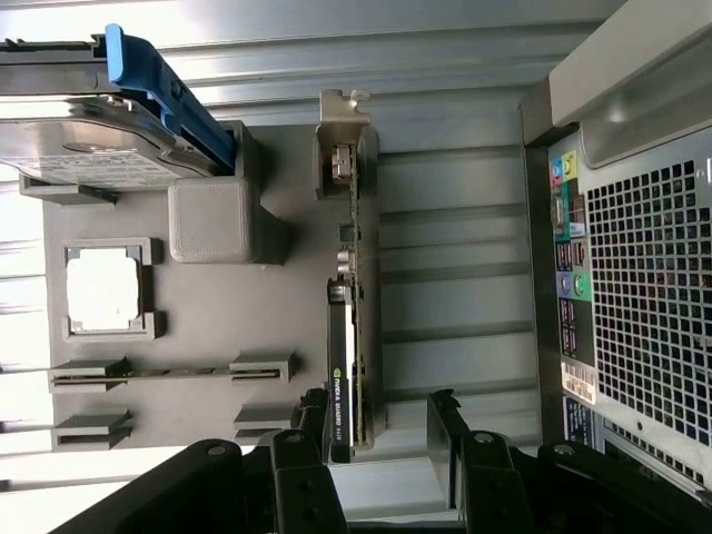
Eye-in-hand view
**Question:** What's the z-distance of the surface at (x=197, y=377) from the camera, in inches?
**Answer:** about 10.4 in

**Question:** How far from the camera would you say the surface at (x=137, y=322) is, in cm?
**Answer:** about 27.3 cm

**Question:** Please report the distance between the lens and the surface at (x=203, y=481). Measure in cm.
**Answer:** about 9.0 cm

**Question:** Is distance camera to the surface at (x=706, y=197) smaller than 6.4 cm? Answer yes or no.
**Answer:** no

